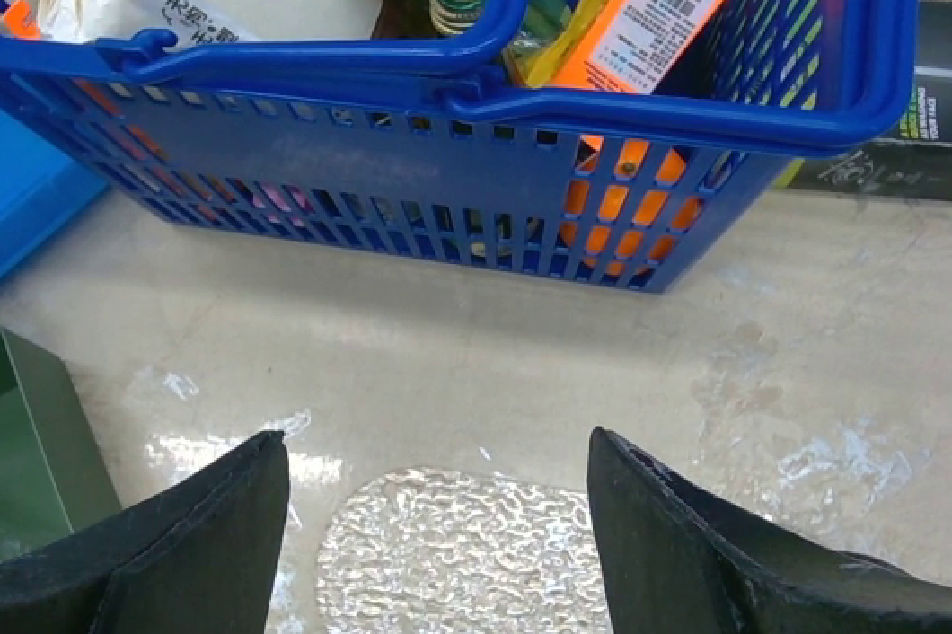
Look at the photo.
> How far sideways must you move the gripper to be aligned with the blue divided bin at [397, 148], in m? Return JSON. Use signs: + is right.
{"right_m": -0.017}
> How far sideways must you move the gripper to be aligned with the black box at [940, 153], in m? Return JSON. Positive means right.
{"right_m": 0.266}
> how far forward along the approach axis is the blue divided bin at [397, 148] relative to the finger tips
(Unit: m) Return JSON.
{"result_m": 0.172}
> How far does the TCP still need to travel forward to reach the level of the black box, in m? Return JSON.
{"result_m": 0.241}
